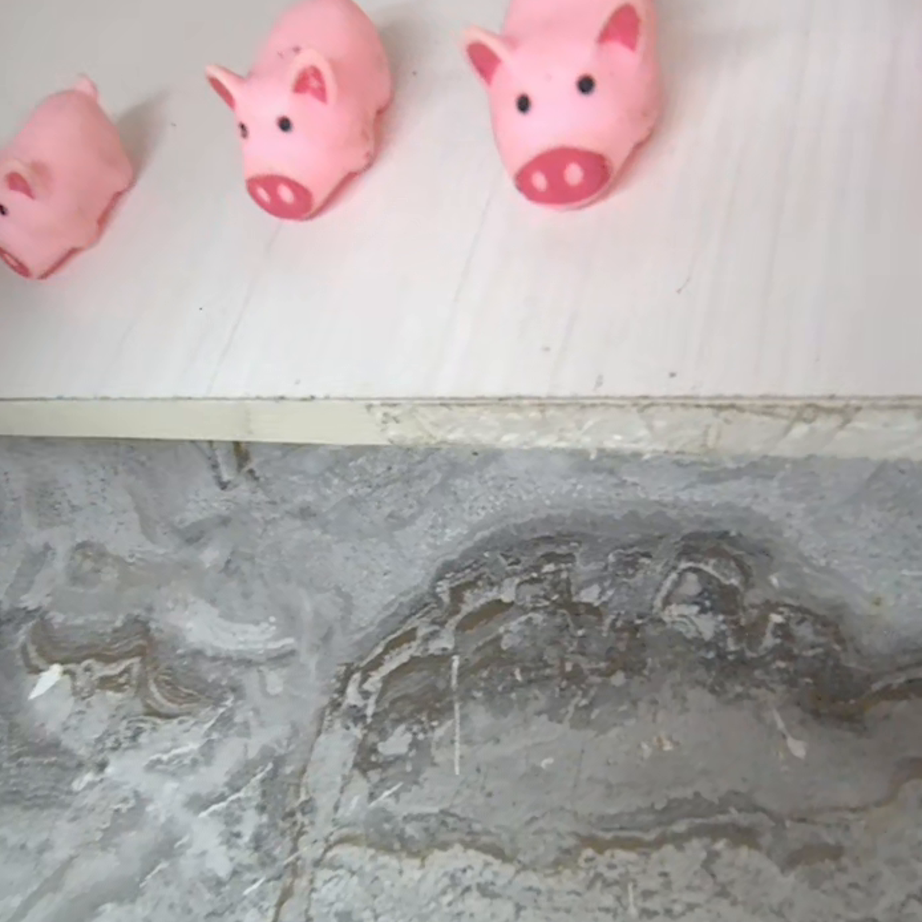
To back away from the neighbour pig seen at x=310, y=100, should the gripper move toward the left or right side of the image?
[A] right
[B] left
[A] right

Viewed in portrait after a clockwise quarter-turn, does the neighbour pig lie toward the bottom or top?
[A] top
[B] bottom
[A] top

